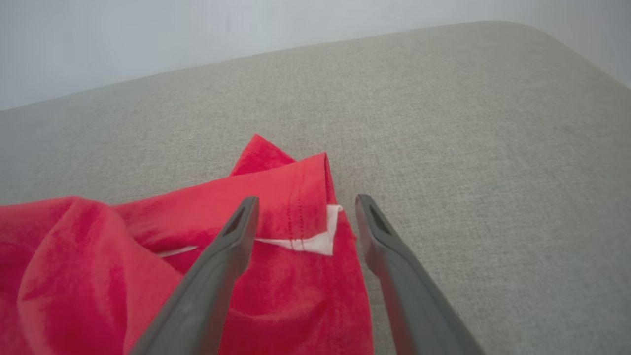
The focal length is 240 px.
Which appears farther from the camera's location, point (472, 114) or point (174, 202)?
point (472, 114)

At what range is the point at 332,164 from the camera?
0.598 ft

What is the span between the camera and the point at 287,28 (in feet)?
1.444

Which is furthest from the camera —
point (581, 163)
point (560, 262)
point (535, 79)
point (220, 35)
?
point (220, 35)

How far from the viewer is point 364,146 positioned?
0.621 ft

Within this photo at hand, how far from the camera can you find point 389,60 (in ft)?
0.863

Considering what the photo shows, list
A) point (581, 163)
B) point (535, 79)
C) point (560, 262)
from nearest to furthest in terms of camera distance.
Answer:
point (560, 262), point (581, 163), point (535, 79)

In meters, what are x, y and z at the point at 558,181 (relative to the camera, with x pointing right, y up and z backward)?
(0.164, 0.010, -0.156)

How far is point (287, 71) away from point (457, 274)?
0.854ft

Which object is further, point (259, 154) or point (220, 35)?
point (220, 35)

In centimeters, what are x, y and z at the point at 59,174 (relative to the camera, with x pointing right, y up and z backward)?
(-24.3, 2.1, -21.7)

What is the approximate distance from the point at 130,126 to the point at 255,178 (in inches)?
7.42

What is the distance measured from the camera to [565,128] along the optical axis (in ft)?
0.598

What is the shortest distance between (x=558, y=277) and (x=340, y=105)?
19.4 cm

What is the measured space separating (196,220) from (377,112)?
0.167 metres

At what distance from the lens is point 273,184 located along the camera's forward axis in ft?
0.495

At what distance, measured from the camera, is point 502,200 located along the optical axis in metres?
0.153

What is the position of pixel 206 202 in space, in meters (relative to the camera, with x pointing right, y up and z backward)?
(-0.072, -0.004, -0.157)

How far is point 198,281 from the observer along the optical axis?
0.224 ft

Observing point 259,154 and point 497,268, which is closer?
point 497,268

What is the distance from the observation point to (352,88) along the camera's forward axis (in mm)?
236

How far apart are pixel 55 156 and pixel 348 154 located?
300 millimetres

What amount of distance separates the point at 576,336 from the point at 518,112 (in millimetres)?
169
